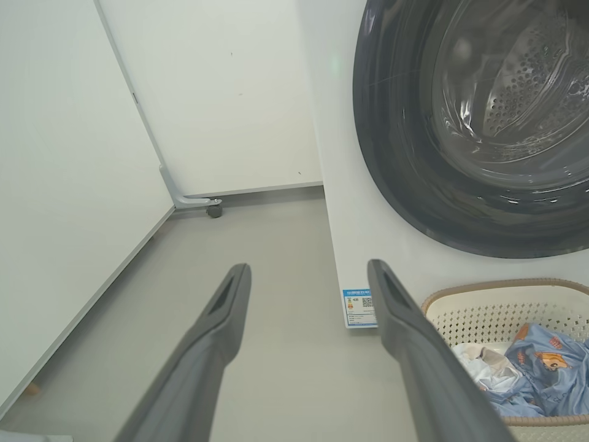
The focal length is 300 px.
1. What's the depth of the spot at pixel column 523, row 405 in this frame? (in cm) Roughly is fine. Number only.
40
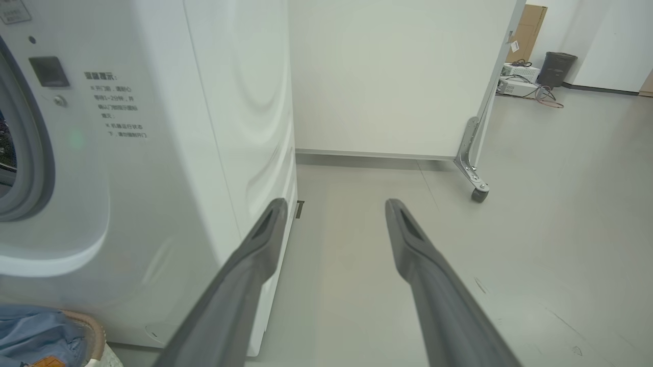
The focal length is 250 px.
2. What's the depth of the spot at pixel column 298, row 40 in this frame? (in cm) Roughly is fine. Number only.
68
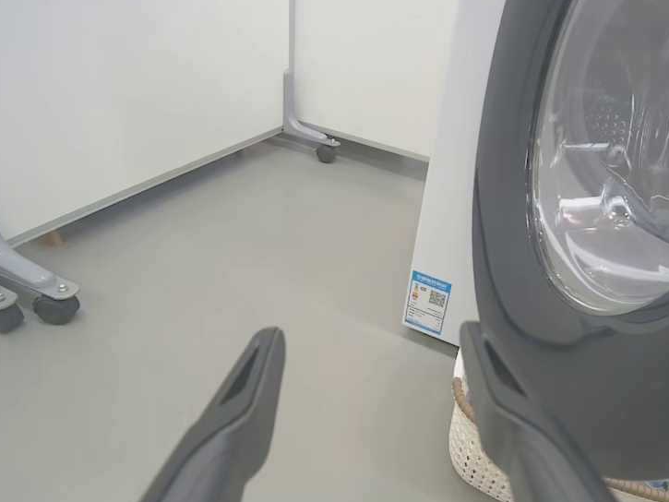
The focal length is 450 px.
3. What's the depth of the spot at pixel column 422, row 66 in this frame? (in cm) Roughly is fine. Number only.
122
